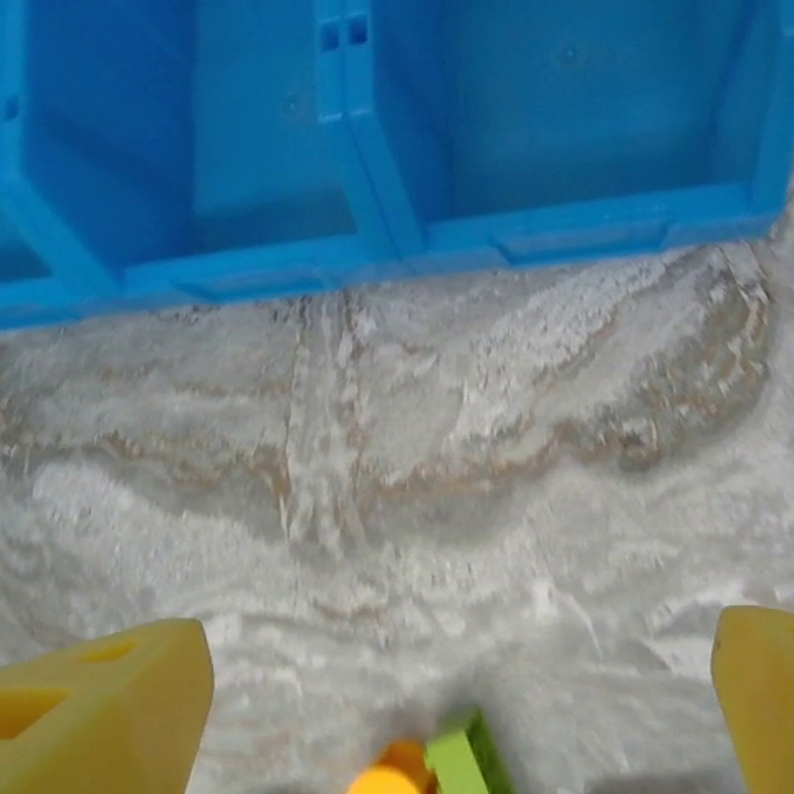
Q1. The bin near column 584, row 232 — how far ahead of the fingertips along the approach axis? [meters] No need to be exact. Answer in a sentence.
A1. To be level with the bin near column 584, row 232, the gripper must still advance 0.20 meters.

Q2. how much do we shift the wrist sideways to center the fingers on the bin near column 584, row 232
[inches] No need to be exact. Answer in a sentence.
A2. I need to move sideways to line up with the bin near column 584, row 232, and the move is 2 inches right.

